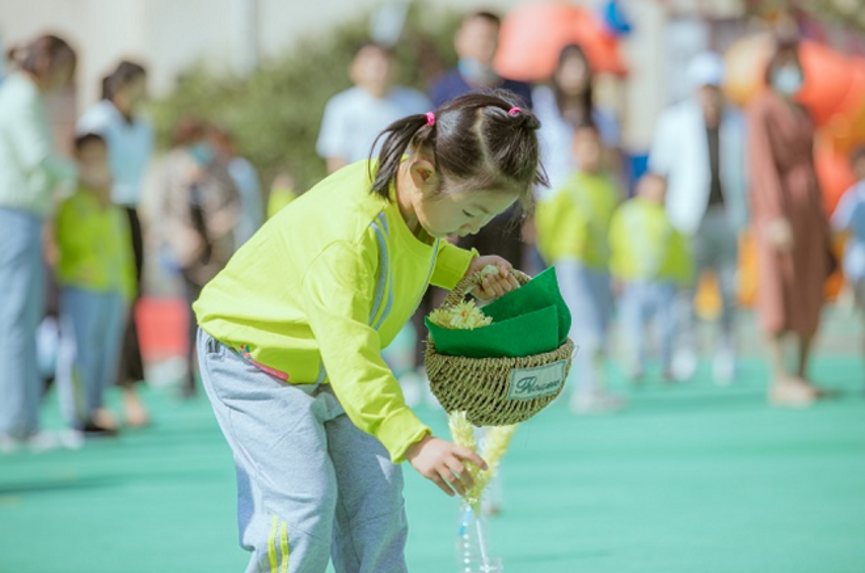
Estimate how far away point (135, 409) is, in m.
19.109
